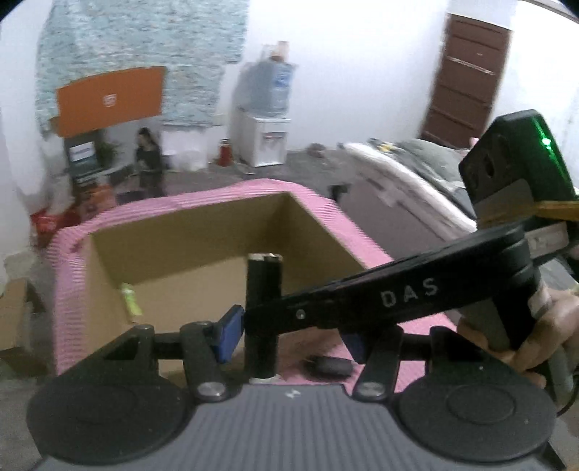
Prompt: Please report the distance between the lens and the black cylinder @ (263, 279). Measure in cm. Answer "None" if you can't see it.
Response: 15.6 cm

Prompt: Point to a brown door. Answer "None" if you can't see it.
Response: (465, 80)

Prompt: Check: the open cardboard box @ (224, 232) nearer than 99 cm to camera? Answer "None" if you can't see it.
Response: yes

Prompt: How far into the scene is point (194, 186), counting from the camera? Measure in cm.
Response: 152.5 cm

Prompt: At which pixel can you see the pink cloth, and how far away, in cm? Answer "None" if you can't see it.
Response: (362, 239), 54.0 cm

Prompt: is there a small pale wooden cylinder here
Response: no

